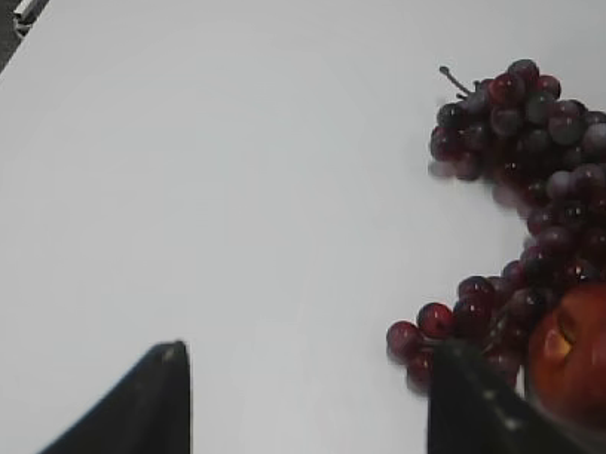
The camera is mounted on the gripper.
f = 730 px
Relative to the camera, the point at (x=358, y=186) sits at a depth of 43cm.
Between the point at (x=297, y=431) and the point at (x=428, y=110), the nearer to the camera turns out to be the point at (x=297, y=431).
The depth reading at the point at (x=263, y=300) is 38cm.
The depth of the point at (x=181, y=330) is 37cm.
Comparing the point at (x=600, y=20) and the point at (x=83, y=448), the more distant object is the point at (x=600, y=20).
